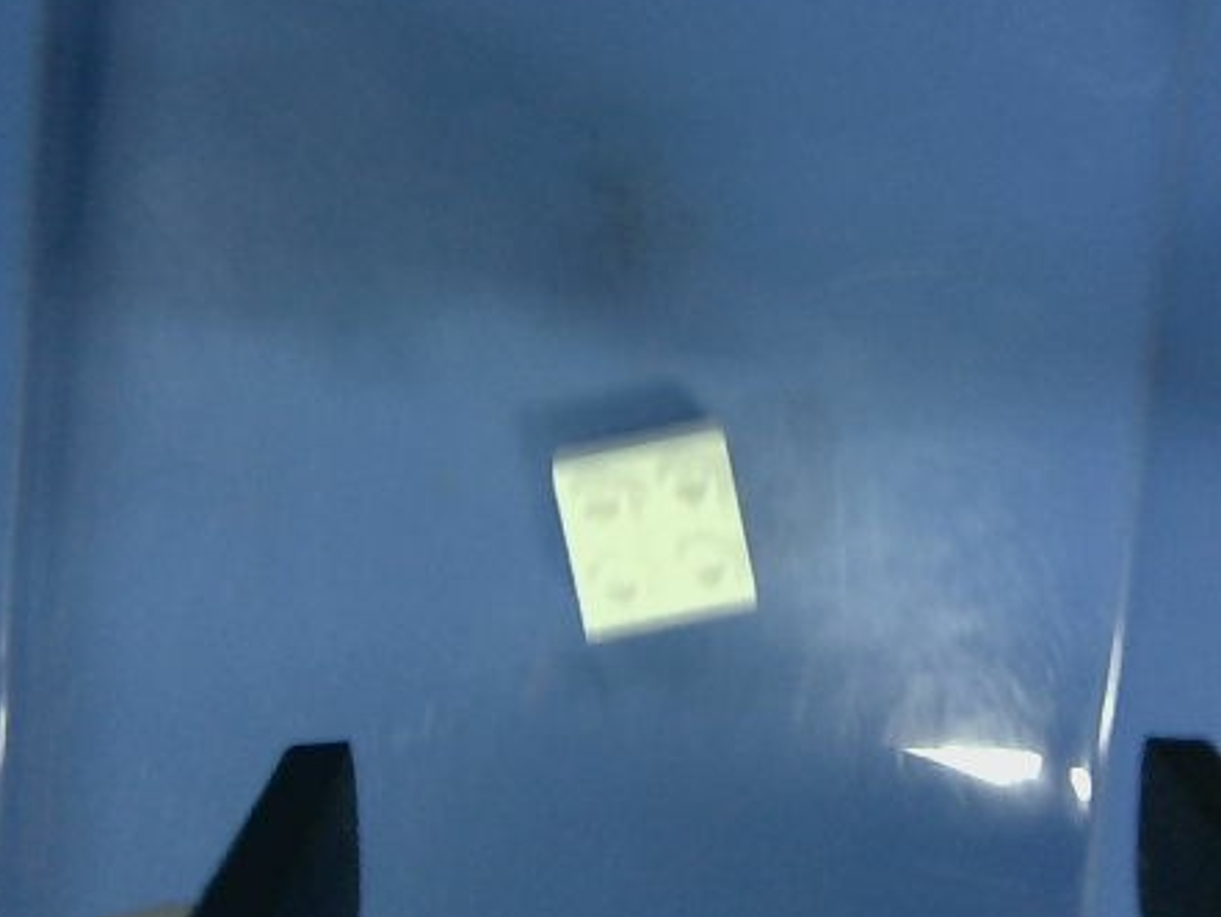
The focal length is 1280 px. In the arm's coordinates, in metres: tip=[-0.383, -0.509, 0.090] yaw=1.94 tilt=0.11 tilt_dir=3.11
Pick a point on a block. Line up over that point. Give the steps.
Block: pixel (656, 528)
Spot straight below the gripper: (709, 615)
Error right in the image ≈ -0.009 m
Error up in the image ≈ 0.016 m
Image right, in the arm's axes = (cos(yaw), sin(yaw)) = (cos(1.94), sin(1.94)) = (-0.361, 0.933)
Image up, in the arm's axes = (-sin(yaw), cos(yaw)) = (-0.933, -0.361)
Move = error right × image right + error up × image up = -0.009 × (-0.361, 0.933) + 0.016 × (-0.933, -0.361) = (-0.012, -0.014) m
New position = tip + move = (-0.383, -0.509) + (-0.012, -0.014) = (-0.395, -0.523) m
Length of the move = √((-0.012)² + (-0.014)²) = 0.018 m
Lined up before moving (within 0.02 m)? 0.018 < 0.02, so yes
